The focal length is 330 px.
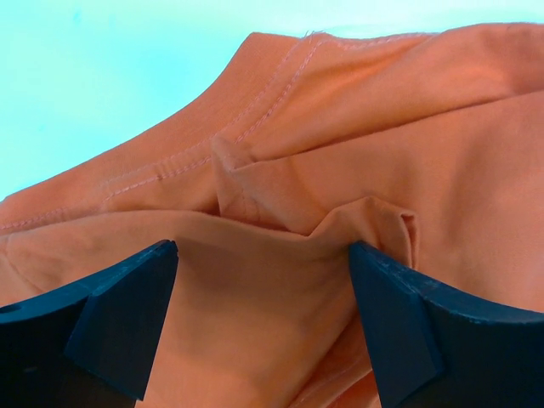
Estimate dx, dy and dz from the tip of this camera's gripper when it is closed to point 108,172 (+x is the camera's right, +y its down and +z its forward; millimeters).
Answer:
(-71, -33, 3)

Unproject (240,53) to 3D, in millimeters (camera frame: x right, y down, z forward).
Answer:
(-15, -68, 146)

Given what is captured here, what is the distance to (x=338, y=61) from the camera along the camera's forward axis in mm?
132

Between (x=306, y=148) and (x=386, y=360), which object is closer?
(x=386, y=360)

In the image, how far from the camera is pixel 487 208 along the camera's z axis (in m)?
0.127

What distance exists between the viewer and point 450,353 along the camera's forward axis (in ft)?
0.210

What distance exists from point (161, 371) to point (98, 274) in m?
0.081

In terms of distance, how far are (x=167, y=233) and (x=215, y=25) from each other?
0.316ft

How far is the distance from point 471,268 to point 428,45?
0.288 ft

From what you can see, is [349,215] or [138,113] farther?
[138,113]

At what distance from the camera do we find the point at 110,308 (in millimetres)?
92

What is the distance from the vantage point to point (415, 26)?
0.134 metres

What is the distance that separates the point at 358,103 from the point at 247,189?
0.056 m

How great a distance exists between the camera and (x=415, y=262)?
0.429 ft

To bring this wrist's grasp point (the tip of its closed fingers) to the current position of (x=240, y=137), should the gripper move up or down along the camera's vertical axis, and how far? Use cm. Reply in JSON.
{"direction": "up", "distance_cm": 4.6}

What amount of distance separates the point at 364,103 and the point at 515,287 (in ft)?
0.309

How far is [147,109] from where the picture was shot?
0.162m

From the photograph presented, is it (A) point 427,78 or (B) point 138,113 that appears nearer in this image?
(A) point 427,78

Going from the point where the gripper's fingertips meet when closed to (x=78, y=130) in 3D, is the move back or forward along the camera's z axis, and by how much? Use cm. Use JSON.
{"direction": "forward", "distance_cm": 2.2}

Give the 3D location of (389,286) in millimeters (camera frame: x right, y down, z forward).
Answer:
(34, 23, 97)

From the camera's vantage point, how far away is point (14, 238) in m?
0.151

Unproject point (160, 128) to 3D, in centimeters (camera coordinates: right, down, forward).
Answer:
(-5.2, -3.6, 15.1)

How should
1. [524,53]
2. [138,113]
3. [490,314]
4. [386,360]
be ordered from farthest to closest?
[138,113] > [524,53] > [386,360] > [490,314]

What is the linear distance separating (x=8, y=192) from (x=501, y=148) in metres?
0.244

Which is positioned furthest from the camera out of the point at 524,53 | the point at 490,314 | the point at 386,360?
the point at 524,53

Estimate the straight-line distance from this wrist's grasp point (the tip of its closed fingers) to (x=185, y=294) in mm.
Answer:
42

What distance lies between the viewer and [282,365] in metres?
0.146
